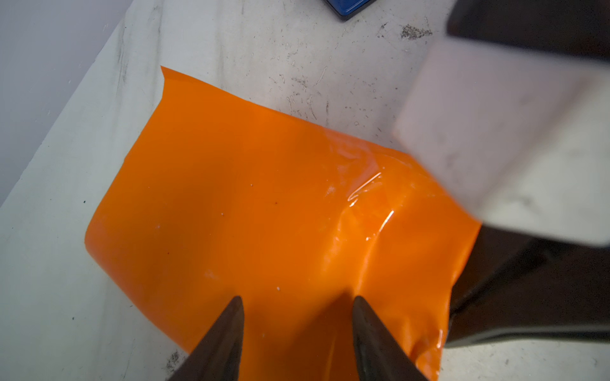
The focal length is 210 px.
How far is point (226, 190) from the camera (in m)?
0.12
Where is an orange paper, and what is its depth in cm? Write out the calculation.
Position in the image: (253, 204)
Endpoints: (108, 190), (448, 311)
Size in pixels = sqrt((448 - 108)^2 + (311 - 190)^2) = 361 px
Real size: about 20.0 cm
Depth = focal length * real size / size in pixels = 210 * 20.0 / 361 = 11.6 cm
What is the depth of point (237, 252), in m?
0.11
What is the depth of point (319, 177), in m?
0.11
